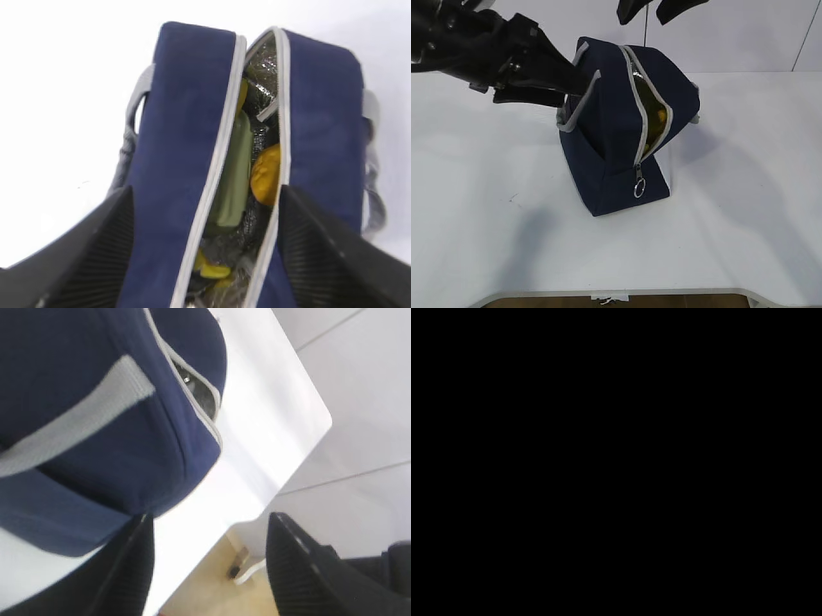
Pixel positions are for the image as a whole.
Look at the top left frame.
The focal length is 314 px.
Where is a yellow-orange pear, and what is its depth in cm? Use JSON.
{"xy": [266, 175], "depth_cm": 32.7}
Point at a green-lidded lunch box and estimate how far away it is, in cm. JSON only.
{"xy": [234, 174], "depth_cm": 32.9}
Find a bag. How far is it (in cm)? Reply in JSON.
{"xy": [183, 128], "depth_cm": 20.2}
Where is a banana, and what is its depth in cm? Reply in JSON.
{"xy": [215, 270], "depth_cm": 28.4}
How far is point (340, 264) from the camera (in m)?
0.07
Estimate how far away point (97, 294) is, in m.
0.08
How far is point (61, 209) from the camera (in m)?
0.43
